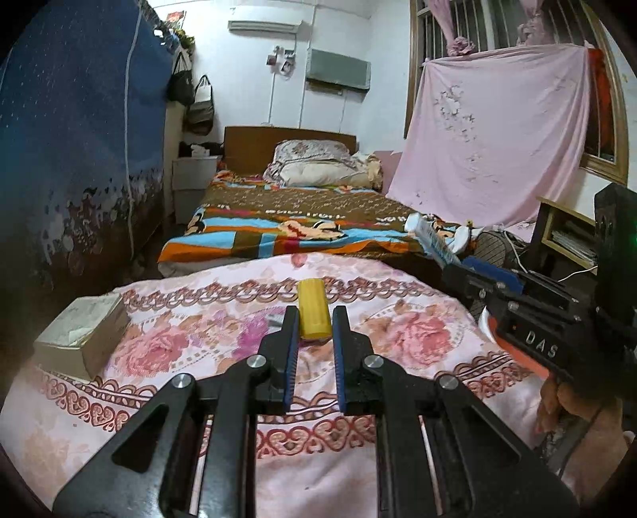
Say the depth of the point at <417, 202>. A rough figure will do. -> 161 cm.
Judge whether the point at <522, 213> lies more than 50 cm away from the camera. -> Yes.
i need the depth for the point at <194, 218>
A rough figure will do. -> 91 cm.
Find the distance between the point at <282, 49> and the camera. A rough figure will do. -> 194 cm.
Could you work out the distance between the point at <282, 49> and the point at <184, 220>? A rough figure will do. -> 207 cm.
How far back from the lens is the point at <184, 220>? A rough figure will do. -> 198 cm.
